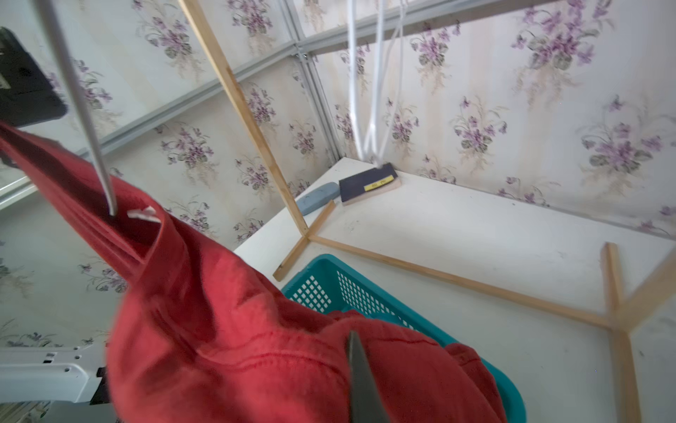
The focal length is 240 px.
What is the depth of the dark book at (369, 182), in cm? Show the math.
Real span ≈ 18.1 cm
Opposite edges: (340, 193), (396, 174)
Span in pixels = √((396 − 340)² + (193 − 174)²) = 59 px
Distance = focal length × real span ÷ span in pixels = 240 × 18.1 ÷ 59 = 73.6 cm
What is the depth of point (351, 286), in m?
0.42
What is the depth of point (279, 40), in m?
0.73
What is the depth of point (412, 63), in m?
0.57
